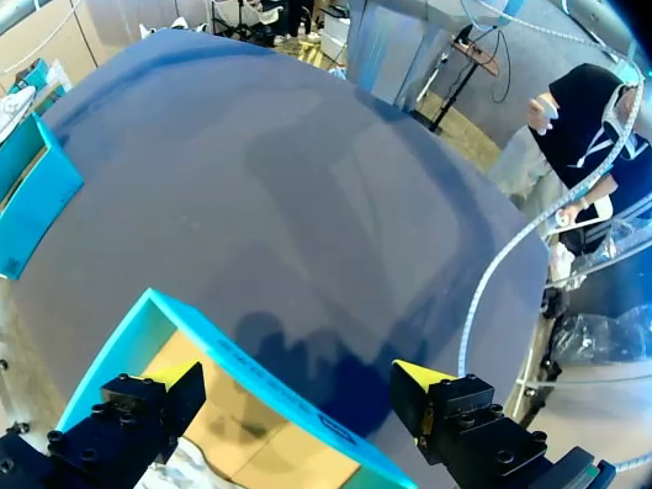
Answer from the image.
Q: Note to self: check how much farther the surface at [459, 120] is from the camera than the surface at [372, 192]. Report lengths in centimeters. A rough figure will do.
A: About 146cm
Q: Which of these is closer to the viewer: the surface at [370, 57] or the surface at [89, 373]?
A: The surface at [89, 373]
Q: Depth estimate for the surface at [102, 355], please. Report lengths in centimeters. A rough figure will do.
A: About 18cm
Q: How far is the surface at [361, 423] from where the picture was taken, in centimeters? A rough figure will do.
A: About 33cm
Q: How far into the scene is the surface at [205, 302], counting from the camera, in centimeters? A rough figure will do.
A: About 35cm
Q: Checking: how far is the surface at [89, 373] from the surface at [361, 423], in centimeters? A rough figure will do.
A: About 38cm
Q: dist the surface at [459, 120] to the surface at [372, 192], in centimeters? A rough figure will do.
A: About 211cm
